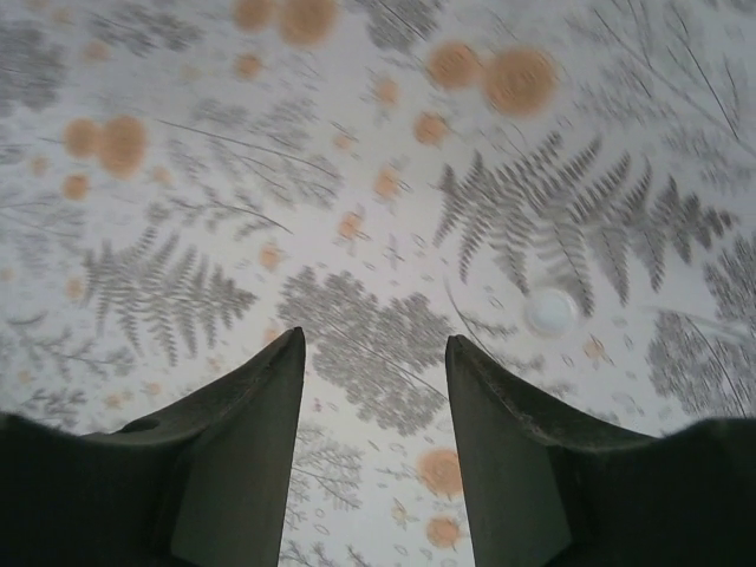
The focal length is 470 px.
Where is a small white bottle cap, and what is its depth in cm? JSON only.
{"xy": [551, 310], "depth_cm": 26.7}
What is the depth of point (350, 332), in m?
0.304
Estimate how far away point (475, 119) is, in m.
0.276
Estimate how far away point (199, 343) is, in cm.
33.9
